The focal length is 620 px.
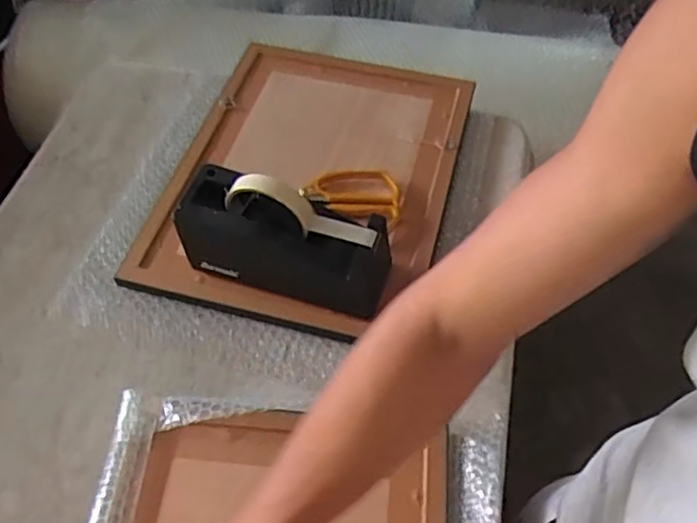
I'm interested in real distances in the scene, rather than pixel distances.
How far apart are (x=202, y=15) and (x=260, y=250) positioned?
2.222 ft

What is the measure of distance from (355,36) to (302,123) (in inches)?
15.09

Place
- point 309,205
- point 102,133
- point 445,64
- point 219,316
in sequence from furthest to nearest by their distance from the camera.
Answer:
point 445,64 > point 102,133 > point 219,316 > point 309,205

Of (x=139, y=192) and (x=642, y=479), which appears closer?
(x=642, y=479)

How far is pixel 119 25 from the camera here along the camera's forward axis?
3.514 feet

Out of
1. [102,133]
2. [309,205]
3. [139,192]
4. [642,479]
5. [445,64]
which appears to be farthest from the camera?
[445,64]

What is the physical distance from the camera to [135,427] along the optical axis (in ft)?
1.830

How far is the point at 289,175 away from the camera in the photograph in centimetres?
72.1

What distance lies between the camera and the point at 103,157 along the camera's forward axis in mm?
819

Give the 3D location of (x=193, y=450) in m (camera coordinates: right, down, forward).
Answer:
(-0.139, 0.169, 0.554)

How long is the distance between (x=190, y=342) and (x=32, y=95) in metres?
0.758

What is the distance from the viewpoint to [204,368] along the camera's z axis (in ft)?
2.032

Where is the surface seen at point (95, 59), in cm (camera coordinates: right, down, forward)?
(-45.3, -36.0, 110.7)

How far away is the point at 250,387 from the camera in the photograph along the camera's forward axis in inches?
24.09

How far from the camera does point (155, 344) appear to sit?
64.3cm

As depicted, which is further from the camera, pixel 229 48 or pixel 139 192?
pixel 229 48

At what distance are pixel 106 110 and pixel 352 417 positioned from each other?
63.2 cm

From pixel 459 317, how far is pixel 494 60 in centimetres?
82.4

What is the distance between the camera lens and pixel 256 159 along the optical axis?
742 millimetres

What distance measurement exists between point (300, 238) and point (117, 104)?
416 mm

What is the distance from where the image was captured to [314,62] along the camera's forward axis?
85.8cm

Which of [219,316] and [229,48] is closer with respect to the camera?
[219,316]

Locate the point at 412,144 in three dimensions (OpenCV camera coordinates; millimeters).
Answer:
(79, -144, 759)
